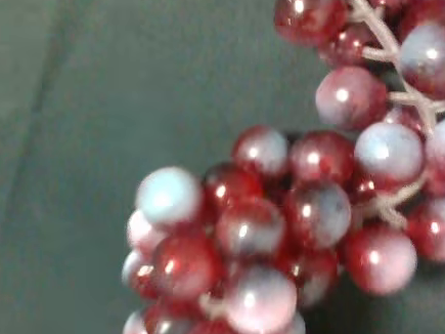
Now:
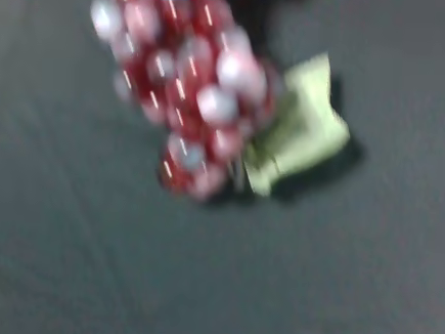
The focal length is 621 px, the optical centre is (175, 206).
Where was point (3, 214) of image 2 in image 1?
out of view
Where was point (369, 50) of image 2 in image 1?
out of view
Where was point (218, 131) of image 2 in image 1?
out of view
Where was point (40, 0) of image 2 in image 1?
[22, 205]
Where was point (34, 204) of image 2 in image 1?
out of view
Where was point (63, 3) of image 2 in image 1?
[56, 213]
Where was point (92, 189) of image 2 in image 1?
out of view
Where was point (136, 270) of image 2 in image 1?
out of view
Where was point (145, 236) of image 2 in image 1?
out of view
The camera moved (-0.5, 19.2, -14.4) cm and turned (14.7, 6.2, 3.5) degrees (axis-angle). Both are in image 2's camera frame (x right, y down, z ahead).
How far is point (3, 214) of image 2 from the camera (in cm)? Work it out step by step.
Match in image 1: out of view, so can't triangulate
Depth ≈ 38.4 cm
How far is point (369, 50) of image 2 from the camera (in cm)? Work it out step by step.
Match in image 1: out of view, so can't triangulate
Depth ≈ 36.3 cm
